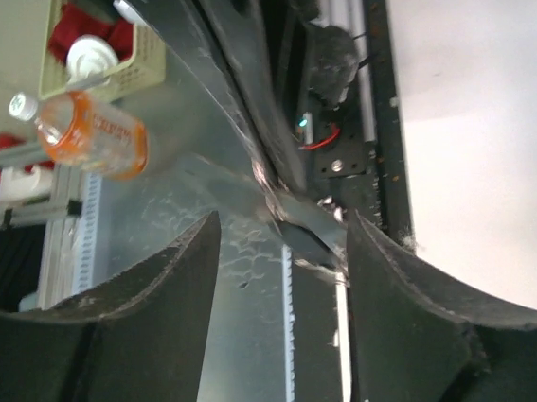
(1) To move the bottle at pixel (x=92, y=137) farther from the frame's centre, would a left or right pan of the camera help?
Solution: right
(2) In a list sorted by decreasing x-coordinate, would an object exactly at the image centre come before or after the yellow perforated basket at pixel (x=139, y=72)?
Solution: before
